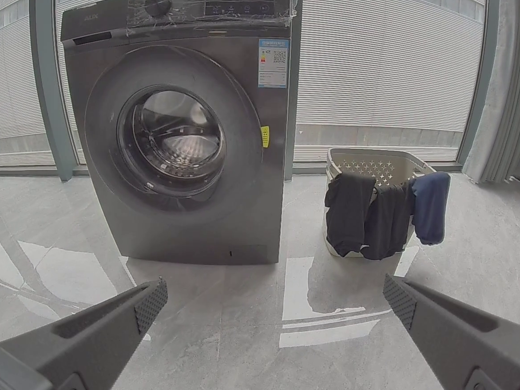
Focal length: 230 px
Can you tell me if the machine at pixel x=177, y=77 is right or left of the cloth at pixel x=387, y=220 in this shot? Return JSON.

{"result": "left"}

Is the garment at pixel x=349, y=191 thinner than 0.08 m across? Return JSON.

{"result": false}

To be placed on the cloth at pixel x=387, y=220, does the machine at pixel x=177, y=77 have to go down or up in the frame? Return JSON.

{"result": "down"}

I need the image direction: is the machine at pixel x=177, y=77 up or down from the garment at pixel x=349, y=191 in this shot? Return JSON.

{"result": "up"}

